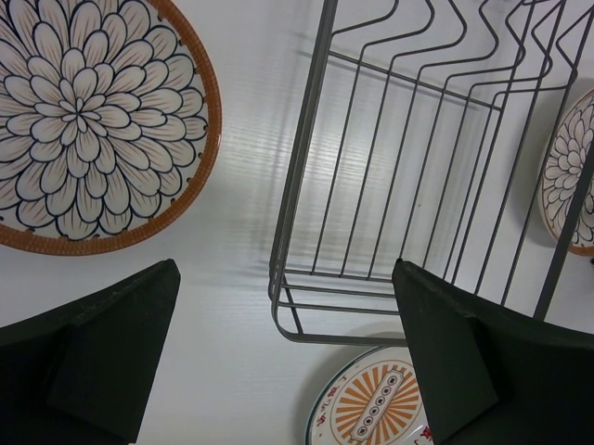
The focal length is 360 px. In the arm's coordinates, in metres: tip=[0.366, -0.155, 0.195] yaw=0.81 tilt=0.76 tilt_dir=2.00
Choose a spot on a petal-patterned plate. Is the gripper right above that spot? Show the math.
Petal-patterned plate: pixel (109, 102)
Going straight down, the gripper lands at: (222, 209)
Error right in the image ≈ -0.082 m
Error up in the image ≈ 0.088 m
Image right, in the arm's axes = (cos(yaw), sin(yaw)) = (cos(0.81), sin(0.81)) = (0.689, 0.724)
Image up, in the arm's axes = (-sin(yaw), cos(yaw)) = (-0.724, 0.689)
Move = error right * image right + error up * image up = -0.082 * (0.689, 0.724) + 0.088 * (-0.724, 0.689) = (-0.120, 0.001) m
Target = tip + move = (0.366, -0.155) + (-0.120, 0.001) = (0.246, -0.154) m
Distance to move = sqrt((-0.120)^2 + 0.001^2) = 0.120 m
Lined up (within 0.02 m)? 0.120 >= 0.02, so no
